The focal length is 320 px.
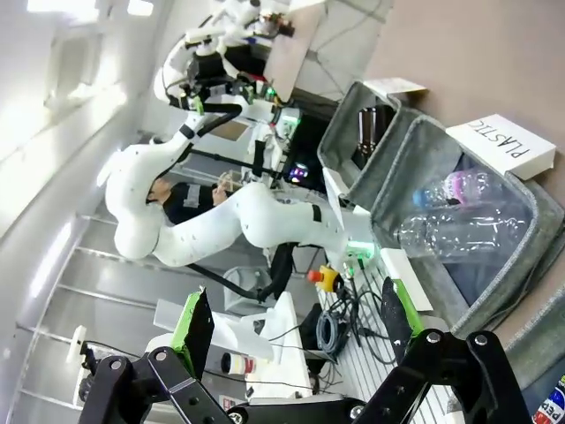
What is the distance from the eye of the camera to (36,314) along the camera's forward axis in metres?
2.013

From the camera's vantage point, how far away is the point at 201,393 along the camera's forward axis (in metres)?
0.081

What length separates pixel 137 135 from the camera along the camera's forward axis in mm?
5404

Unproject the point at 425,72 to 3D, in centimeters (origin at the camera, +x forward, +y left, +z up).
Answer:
(59.7, -30.8, 31.0)

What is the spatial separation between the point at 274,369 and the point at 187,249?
0.586 metres

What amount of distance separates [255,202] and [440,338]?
2.396 ft

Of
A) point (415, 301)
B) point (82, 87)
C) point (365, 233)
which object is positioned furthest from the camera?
point (82, 87)

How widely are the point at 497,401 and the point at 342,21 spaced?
94.97 inches

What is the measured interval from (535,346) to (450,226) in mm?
235

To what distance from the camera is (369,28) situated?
6.619 ft

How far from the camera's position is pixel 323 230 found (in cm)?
87.7

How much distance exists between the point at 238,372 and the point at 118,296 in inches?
85.23

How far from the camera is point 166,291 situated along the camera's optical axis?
3137 millimetres

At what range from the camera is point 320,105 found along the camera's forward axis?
215.7 cm

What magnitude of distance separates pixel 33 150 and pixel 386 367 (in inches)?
101.74

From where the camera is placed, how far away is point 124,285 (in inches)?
114.82

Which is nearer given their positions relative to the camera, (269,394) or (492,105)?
(492,105)

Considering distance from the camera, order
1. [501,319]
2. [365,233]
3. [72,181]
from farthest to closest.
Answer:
[72,181] → [365,233] → [501,319]

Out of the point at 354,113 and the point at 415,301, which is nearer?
the point at 415,301

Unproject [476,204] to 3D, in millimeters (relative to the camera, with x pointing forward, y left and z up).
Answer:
(413, -283, 19)

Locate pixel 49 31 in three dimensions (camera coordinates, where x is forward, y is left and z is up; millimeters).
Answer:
(1558, 1635, 1311)

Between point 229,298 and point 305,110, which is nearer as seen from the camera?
point 305,110

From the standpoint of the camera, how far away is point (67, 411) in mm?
1676
